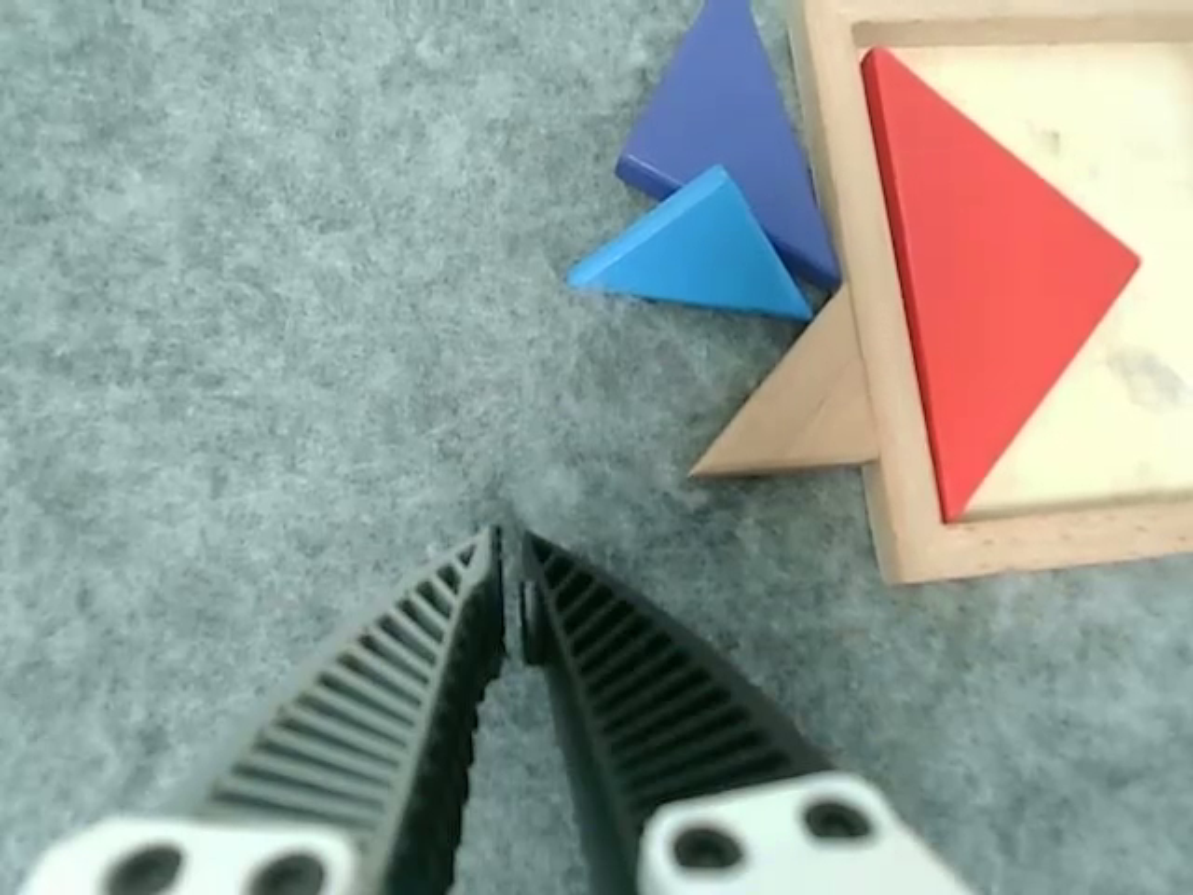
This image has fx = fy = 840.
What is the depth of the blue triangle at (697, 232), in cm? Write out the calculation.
True size ≈ 2.4 cm
Edges: (687, 303), (706, 170)
Apparent size = sqrt((706 - 687)^2 + (303 - 170)^2) = 134 px
Distance from the camera = focal length * true size / apparent size = 840 * 2.4 / 134 = 15.0 cm
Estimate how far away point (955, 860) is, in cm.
14.5
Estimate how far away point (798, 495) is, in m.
0.153
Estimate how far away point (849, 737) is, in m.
0.147
